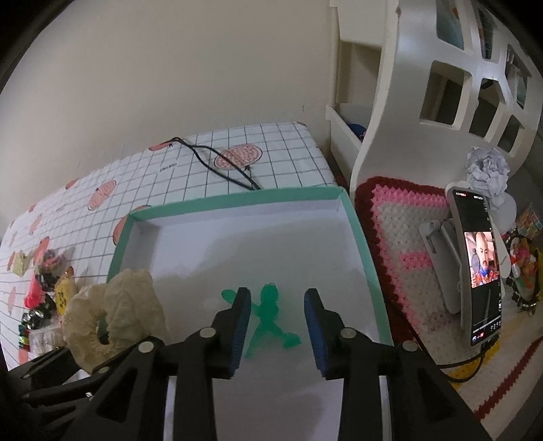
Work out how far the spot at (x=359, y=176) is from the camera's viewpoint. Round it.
0.20 meters
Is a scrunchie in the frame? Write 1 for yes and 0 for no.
1
